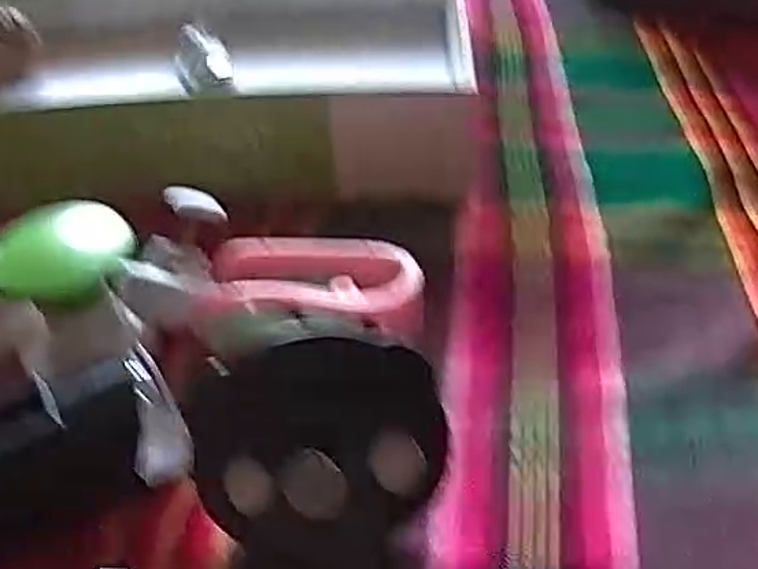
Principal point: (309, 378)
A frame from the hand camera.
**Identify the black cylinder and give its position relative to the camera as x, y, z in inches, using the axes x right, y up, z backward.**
(-2.1, -0.7, -5.9)

